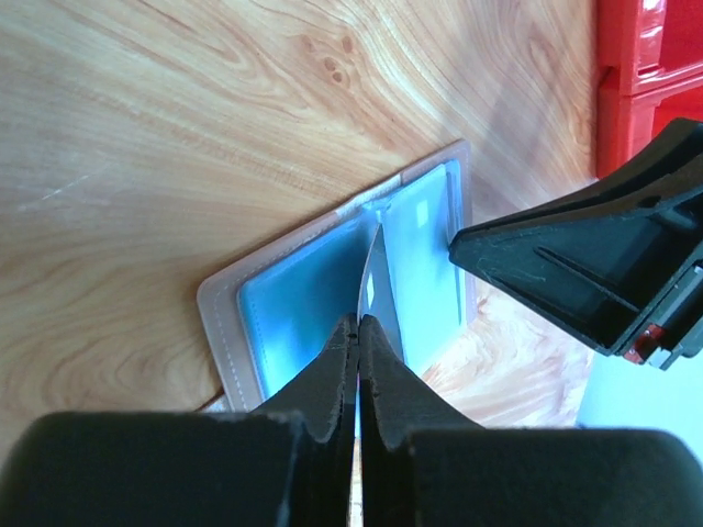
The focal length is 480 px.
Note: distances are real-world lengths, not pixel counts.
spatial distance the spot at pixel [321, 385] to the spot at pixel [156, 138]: 3 inches
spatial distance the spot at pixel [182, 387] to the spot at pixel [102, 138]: 3 inches
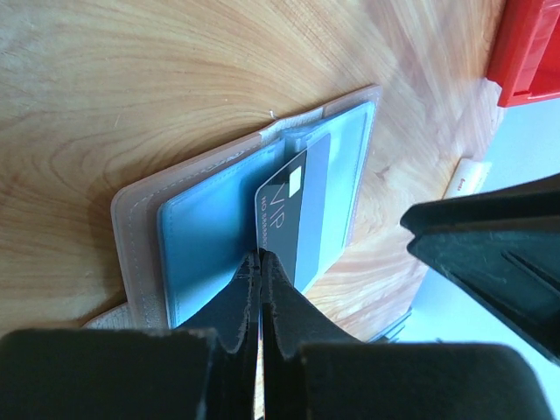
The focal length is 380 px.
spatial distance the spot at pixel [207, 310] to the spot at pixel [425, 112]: 10 inches
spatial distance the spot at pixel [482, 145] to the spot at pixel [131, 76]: 26 inches
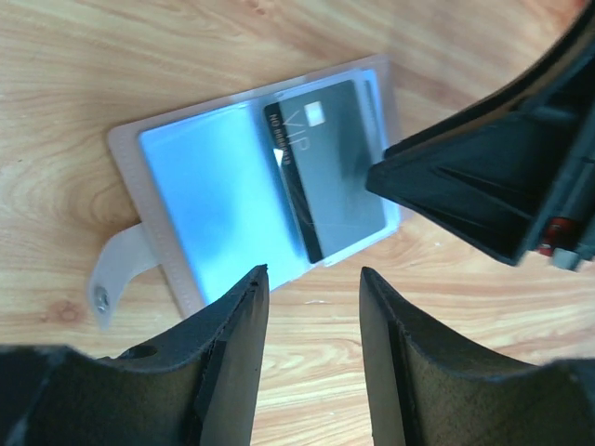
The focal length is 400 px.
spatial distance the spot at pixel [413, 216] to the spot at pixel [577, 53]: 6 inches
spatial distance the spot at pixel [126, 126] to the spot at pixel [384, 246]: 7 inches
